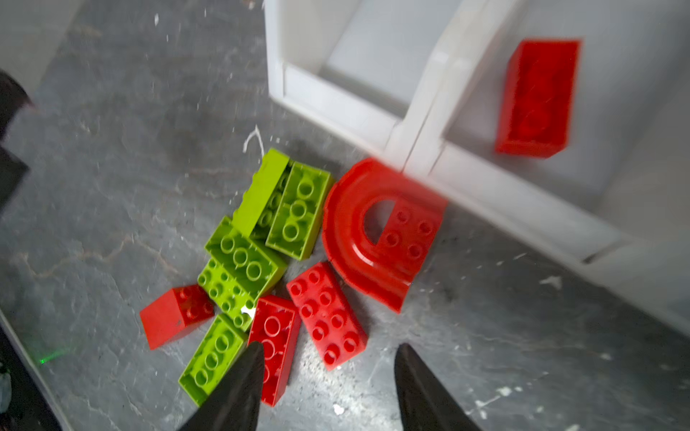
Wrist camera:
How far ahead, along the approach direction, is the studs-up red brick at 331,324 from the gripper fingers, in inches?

2.2

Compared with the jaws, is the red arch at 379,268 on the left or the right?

right

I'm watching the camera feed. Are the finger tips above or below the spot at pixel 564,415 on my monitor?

above

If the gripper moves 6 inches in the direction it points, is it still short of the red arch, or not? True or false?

false

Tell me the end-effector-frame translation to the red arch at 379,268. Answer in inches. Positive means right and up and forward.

[1.4, -0.8, 3.0]

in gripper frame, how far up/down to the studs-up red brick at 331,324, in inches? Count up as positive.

-2.0

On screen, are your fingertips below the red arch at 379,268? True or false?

true

